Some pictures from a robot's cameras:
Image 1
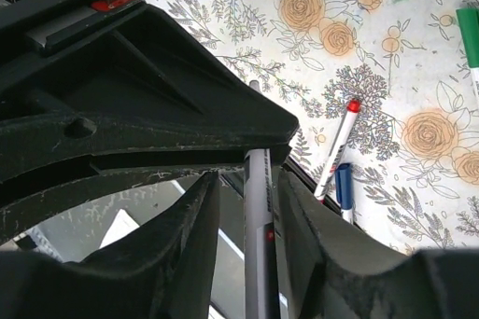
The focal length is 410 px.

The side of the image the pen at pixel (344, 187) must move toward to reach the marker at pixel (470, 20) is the right.
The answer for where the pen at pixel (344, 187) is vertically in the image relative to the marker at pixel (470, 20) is down.
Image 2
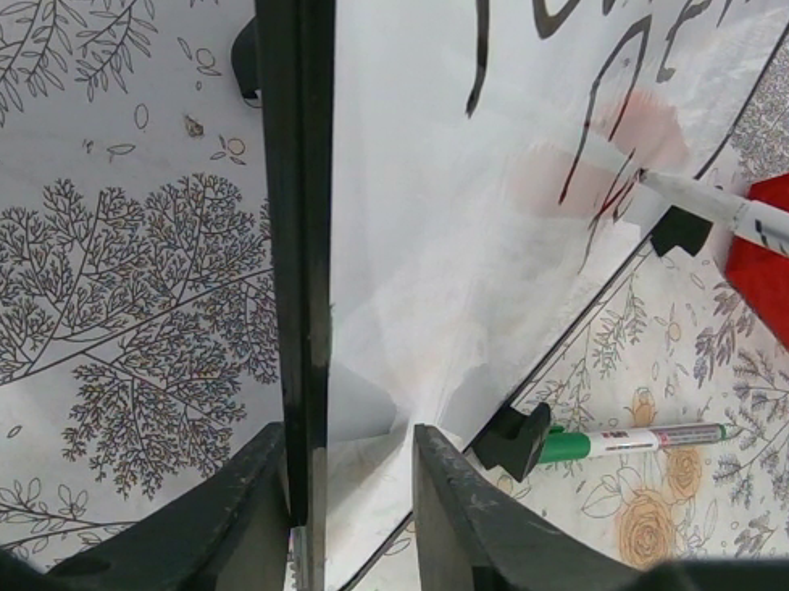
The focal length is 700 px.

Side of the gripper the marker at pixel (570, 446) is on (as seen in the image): right
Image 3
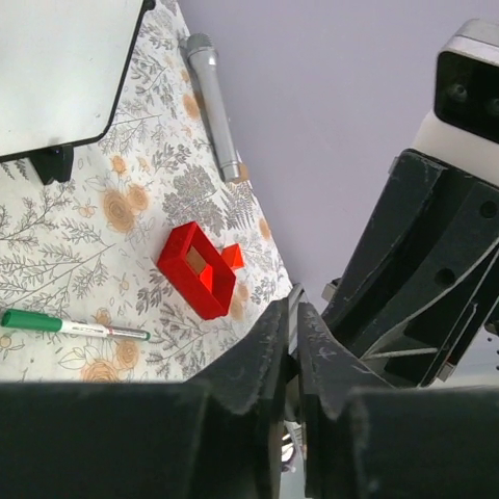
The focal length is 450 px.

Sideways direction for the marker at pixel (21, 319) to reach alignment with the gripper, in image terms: right.
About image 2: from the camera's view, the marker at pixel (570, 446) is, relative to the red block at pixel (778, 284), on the left.
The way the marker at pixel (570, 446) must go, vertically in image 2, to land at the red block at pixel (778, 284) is up.
